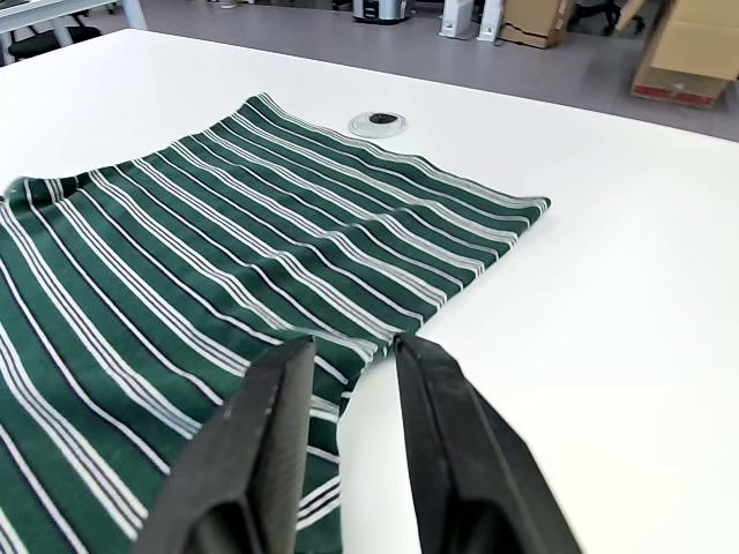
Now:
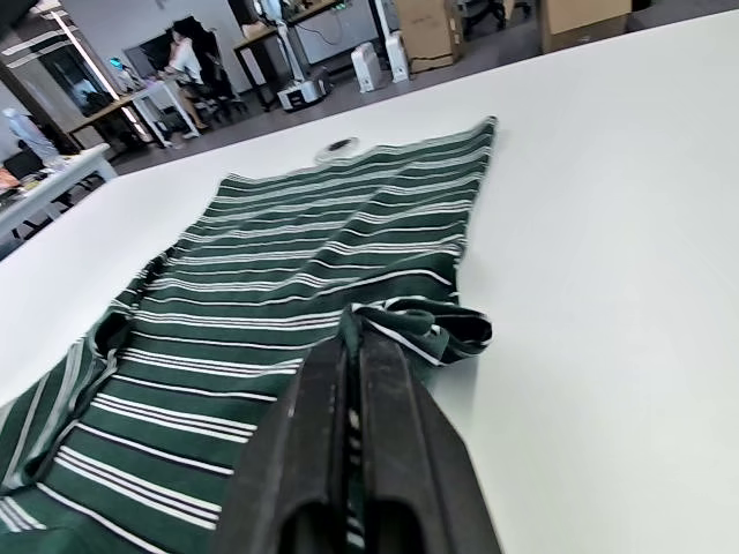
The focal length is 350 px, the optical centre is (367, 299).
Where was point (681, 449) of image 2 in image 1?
out of view
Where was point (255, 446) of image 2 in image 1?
on the gripper
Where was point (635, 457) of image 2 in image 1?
out of view
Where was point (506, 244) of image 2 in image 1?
[497, 346]
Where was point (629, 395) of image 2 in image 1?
out of view
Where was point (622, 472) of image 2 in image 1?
out of view
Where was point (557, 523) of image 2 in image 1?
out of view
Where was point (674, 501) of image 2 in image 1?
out of view
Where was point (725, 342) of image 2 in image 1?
out of view
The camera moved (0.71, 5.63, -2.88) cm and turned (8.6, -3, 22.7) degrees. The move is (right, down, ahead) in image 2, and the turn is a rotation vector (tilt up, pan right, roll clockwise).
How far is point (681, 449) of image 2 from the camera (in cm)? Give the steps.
Match in image 1: out of view, so can't triangulate
Estimated depth ≈ 12.1 cm
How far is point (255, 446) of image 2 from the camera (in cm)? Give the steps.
Match in image 1: it moves with the camera, so can't triangulate
Estimated depth ≈ 6.3 cm
